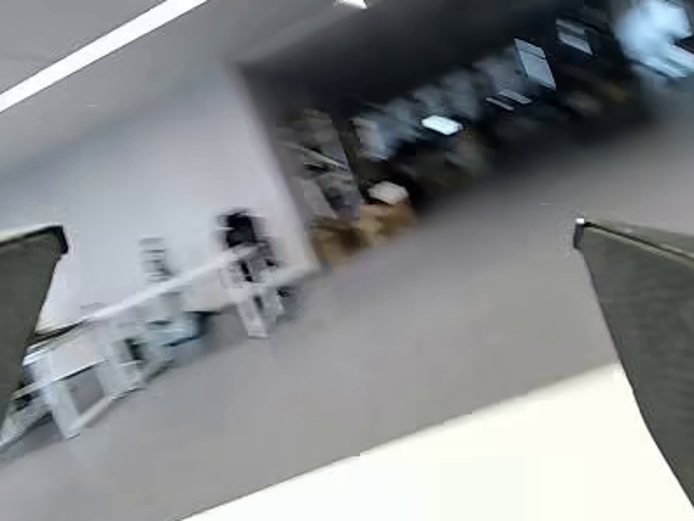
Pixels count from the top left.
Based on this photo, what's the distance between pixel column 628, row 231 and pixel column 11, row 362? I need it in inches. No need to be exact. 4 inches
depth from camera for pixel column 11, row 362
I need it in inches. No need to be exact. 3 inches
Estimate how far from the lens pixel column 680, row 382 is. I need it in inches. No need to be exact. 3 inches
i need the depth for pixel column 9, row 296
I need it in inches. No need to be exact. 3 inches
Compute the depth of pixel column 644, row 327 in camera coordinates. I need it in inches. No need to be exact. 3 inches
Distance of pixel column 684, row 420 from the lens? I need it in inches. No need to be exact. 3 inches
